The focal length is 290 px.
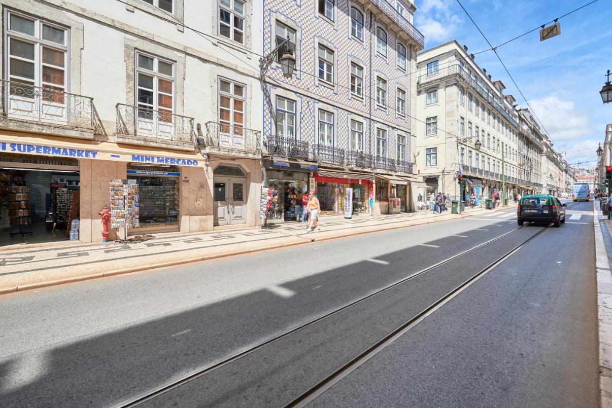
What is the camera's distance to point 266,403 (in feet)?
7.67

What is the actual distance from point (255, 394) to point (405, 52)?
94.4 ft

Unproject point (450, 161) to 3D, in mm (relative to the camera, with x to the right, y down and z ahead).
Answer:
(16473, -4851, 33404)

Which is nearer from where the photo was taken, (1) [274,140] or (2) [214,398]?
(2) [214,398]

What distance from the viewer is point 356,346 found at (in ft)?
10.5

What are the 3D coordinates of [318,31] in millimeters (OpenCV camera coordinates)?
(776, -10425, 17684)

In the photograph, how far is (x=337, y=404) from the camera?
7.67 ft

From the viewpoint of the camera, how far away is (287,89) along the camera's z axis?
52.2 ft

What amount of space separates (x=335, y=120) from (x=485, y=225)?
10486 millimetres

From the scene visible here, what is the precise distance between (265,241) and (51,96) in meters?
8.23

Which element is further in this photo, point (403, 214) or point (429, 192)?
point (429, 192)

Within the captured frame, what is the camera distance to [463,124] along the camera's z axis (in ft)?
117

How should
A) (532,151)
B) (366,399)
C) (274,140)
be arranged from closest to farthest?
1. (366,399)
2. (274,140)
3. (532,151)

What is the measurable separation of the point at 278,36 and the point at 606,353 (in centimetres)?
1715

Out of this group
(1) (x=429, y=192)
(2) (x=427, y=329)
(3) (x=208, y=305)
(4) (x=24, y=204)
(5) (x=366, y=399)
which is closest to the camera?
(5) (x=366, y=399)

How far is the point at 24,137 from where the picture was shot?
27.5 ft

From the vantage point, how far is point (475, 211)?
1093 inches

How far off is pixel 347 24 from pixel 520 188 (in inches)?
2292

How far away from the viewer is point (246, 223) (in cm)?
1456

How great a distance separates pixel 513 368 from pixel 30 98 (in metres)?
13.0

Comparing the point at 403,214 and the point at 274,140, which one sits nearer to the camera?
the point at 274,140

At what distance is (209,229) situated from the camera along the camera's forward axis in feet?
41.9

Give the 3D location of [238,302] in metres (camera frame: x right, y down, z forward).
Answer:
(-1.06, 1.54, 4.54)
